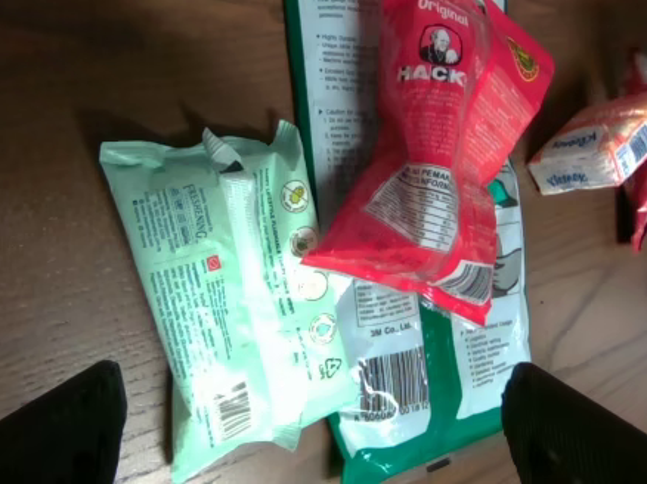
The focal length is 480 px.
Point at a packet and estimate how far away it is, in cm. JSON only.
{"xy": [213, 198], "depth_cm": 17.5}
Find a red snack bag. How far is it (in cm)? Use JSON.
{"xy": [466, 70], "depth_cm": 18.7}
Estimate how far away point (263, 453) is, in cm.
21.3
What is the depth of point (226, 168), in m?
0.18
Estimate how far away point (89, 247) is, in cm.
18.0
